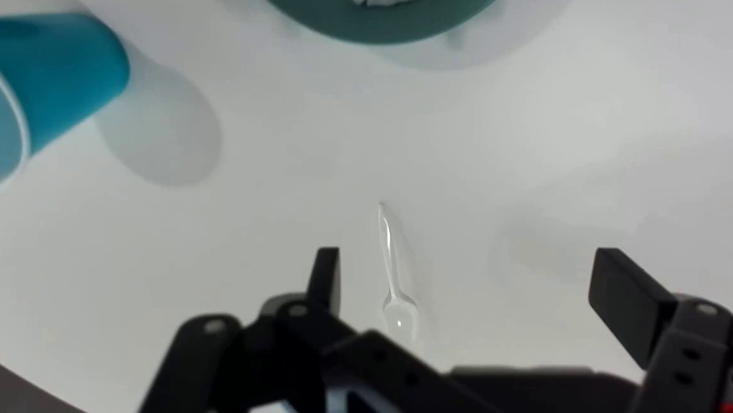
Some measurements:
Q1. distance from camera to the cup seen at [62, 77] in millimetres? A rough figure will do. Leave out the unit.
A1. 269

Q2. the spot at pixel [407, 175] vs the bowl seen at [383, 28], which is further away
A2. spot at pixel [407, 175]

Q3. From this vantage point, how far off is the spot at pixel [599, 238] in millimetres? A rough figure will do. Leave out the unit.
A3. 352

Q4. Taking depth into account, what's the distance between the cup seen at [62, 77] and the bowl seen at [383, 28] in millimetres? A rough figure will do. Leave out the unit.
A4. 183

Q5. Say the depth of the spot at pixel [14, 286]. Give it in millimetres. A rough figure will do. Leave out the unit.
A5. 489

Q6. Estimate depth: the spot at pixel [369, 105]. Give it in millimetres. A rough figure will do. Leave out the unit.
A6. 330

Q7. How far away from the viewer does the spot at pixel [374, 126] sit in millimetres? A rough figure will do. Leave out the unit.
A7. 338

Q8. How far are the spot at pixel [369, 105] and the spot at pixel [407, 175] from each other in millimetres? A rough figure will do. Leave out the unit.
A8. 60

